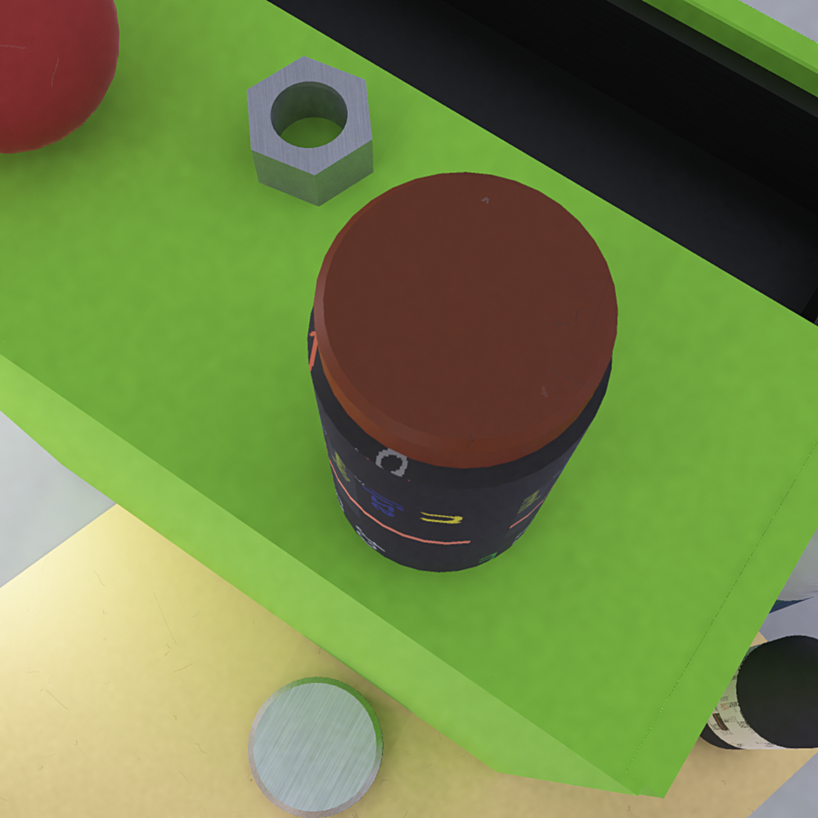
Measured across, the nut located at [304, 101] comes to 38 millimetres.
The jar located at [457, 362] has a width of 62 millimetres.
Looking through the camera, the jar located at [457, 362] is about 200 millimetres away.
